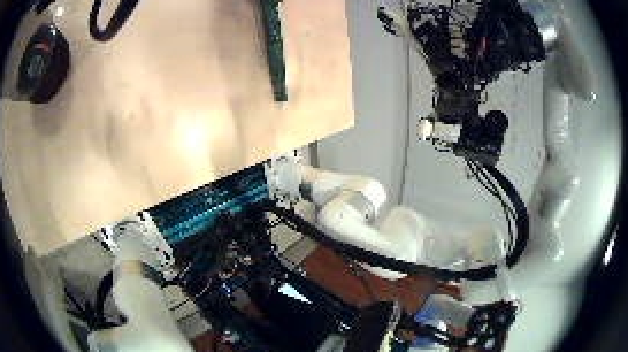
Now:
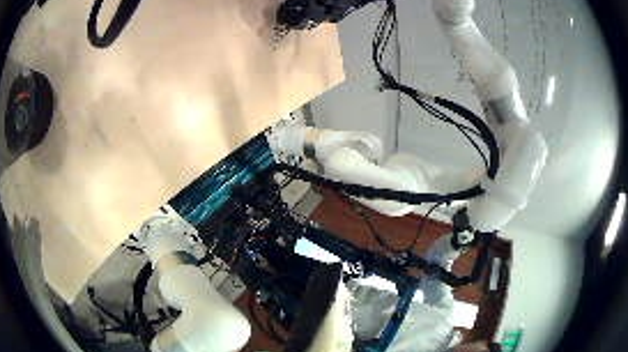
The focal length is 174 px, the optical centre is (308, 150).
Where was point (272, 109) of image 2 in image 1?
[275, 143]
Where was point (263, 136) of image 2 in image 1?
[261, 168]
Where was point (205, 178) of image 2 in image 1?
[192, 197]
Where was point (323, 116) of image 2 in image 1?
[329, 161]
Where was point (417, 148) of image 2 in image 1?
[422, 204]
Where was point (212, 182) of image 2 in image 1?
[198, 204]
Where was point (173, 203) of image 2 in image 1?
[153, 213]
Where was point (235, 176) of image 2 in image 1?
[224, 203]
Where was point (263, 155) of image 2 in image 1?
[257, 188]
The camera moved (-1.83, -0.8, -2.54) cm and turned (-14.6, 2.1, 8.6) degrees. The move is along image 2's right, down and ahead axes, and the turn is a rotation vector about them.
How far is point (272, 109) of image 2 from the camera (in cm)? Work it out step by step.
Match in image 1: (275, 143)
Lens distortion: small
Without the rotation = (275, 143) rotated by (14.6, -2.1, -8.6) degrees = (263, 103)
Shift in x = 263 - 272 = -9 px, too small to triangulate
Depth by eye ~ 46.6 cm
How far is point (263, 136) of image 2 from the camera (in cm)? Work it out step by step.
Match in image 1: (261, 168)
Lens distortion: small
Without the rotation = (261, 168) rotated by (14.6, -2.1, -8.6) degrees = (254, 131)
Shift in x = 254 - 263 = -9 px, too small to triangulate
Depth by eye ~ 50.5 cm
